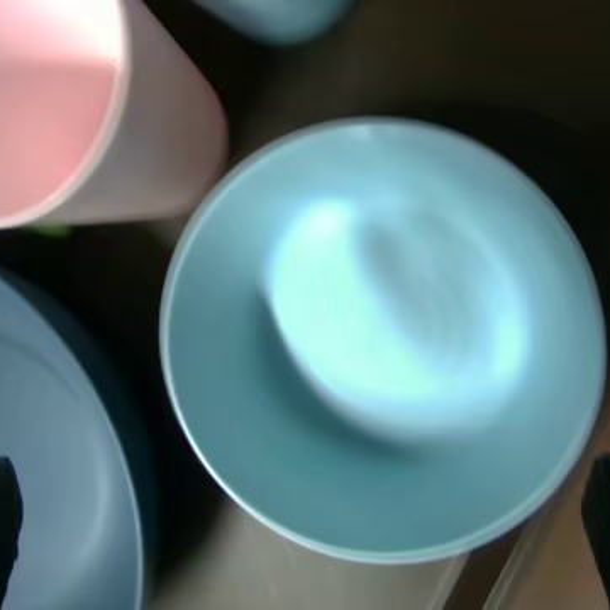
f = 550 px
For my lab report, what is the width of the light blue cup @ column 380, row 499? 11.8 centimeters
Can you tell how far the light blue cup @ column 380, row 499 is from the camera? 17.1 centimeters
